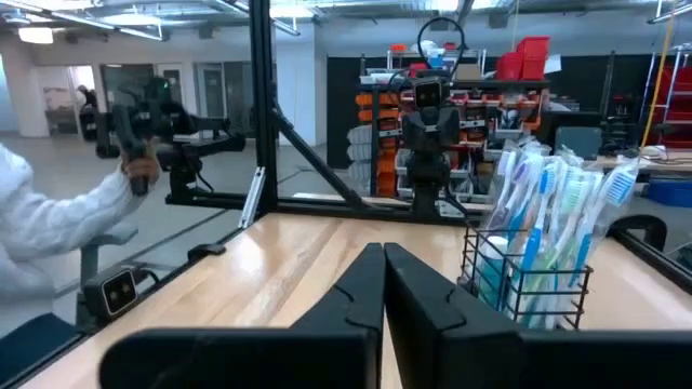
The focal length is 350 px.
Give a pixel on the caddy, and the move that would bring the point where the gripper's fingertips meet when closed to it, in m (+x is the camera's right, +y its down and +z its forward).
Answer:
[530, 271], offset (0.162, 0.053, 0.216)

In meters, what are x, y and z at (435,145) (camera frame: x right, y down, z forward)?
(0.142, -0.082, 0.565)

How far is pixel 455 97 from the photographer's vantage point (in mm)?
2216

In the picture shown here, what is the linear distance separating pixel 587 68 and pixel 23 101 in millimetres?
7103

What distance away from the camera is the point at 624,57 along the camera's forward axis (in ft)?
13.505

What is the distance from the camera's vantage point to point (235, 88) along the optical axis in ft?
15.515

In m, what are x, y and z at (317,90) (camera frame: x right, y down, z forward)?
(-0.437, -1.534, 5.045)

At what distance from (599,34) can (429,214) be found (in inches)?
197.92

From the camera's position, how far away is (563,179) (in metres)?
0.320

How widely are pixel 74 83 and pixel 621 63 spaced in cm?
687.9

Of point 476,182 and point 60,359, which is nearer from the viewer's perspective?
point 60,359

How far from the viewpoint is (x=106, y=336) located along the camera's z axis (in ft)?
1.269

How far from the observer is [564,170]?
32.5 cm

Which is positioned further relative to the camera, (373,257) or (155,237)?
(155,237)

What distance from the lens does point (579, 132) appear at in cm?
202.3

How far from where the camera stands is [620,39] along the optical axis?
4210 mm

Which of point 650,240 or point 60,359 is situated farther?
point 650,240

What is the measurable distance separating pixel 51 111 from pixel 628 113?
722.2cm
